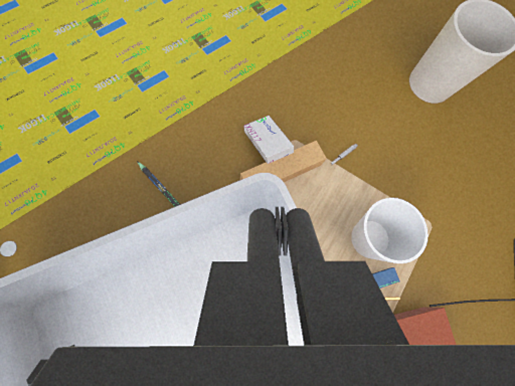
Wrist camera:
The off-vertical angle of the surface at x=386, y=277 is 90°.
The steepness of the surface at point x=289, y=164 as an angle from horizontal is 0°.
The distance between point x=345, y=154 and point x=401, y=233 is 5.5 inches.
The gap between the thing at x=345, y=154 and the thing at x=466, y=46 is 5.8 inches.
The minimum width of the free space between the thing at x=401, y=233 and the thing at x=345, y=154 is 3.6 inches.
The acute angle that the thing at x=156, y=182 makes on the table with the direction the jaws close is 47°.
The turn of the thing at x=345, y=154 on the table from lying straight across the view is 38°.
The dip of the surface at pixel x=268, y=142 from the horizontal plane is 23°.
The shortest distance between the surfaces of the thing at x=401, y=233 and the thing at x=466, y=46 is 8.3 inches.
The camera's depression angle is 73°.
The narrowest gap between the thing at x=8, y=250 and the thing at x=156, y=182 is 7.2 inches.
